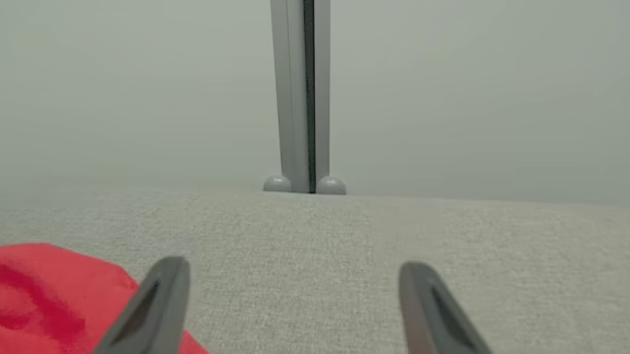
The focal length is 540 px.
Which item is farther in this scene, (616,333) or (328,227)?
(328,227)

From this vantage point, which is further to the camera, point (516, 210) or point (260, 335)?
point (516, 210)

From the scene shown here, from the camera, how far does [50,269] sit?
0.249 m

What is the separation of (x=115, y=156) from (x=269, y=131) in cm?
22.1

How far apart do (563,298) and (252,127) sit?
0.470 m

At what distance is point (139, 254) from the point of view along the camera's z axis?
0.316 m

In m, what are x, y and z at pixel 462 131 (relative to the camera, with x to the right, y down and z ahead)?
(0.171, -0.052, 0.642)

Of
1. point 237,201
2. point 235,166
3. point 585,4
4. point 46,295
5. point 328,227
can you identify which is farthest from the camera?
point 235,166

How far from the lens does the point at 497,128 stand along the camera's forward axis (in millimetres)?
634

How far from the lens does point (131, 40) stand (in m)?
0.653

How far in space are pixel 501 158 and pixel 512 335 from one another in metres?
0.431

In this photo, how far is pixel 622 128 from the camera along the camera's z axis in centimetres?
60.9

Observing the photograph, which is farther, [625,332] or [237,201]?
[237,201]

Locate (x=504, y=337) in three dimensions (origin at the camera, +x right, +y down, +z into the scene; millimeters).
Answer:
(89, 75, 246)

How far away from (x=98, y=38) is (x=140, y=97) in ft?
0.267

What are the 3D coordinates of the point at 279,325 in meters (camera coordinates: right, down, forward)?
(-0.017, 0.072, 0.254)

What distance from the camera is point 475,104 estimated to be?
626 millimetres

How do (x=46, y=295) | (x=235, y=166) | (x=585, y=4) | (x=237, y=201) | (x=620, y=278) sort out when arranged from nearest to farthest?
(x=46, y=295) < (x=620, y=278) < (x=237, y=201) < (x=585, y=4) < (x=235, y=166)

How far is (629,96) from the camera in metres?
0.595

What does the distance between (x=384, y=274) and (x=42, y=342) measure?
6.89 inches

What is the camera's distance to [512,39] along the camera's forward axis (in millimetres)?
591

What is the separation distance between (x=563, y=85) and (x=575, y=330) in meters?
0.416

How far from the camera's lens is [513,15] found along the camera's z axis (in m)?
0.581
